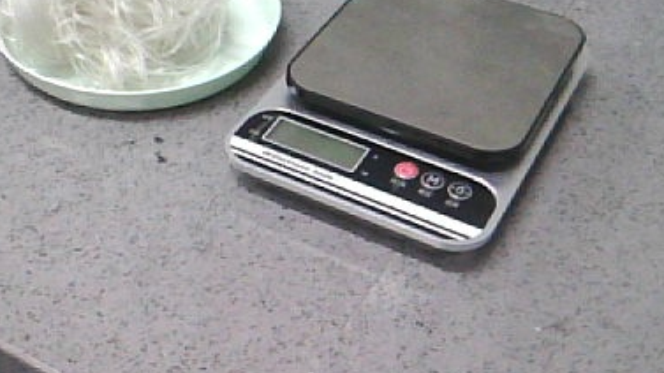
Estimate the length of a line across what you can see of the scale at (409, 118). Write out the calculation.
Real size ≈ 14.1 cm
Edges: (299, 53), (539, 148)
Size in the image = √((539 − 299)² + (148 − 53)²) = 258 px
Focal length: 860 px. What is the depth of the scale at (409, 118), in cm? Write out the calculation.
Depth = focal length × real size ÷ size in the image = 860 × 14.1 ÷ 258 = 47.0 cm
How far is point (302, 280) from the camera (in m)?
0.426
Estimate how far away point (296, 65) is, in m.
0.485
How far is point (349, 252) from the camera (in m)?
0.438
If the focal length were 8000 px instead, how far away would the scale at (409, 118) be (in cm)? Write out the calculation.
Depth = focal length × real size ÷ size in the image = 8000 × 14.1 ÷ 258 = 437.2 cm
